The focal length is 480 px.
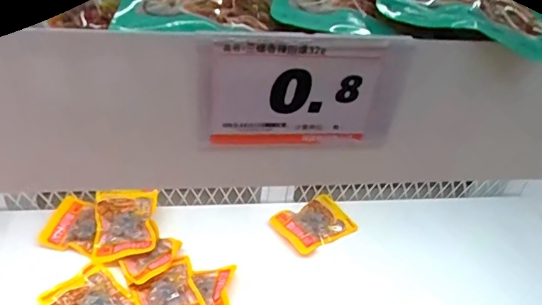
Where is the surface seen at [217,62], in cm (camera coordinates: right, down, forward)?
(-2.4, -4.1, 21.7)

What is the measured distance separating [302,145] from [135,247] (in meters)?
0.445

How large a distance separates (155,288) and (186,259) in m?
0.059

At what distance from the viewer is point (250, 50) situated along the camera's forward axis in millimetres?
215

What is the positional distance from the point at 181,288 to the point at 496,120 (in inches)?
17.09

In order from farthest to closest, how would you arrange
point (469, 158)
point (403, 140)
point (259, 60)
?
point (403, 140), point (469, 158), point (259, 60)

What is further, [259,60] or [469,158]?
[469,158]

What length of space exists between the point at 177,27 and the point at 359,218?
59.2cm

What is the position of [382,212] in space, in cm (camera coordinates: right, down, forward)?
(17.3, 9.3, 73.9)

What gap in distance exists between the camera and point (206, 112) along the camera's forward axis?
0.763ft

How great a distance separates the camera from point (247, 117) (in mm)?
238

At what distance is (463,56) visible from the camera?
0.262 metres

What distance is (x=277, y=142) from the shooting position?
255 millimetres

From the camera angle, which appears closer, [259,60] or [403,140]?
[259,60]

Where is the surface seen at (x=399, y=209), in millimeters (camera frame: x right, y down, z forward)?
(197, 88, 735)

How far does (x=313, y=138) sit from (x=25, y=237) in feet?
1.792

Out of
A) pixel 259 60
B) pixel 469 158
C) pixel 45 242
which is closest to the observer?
pixel 259 60

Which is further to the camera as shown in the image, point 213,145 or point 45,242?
point 45,242

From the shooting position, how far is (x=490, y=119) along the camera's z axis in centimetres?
29.3

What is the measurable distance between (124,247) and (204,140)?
445 mm

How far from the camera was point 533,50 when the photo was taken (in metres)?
0.236

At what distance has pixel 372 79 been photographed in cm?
23.6

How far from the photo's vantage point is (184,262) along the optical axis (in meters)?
0.631
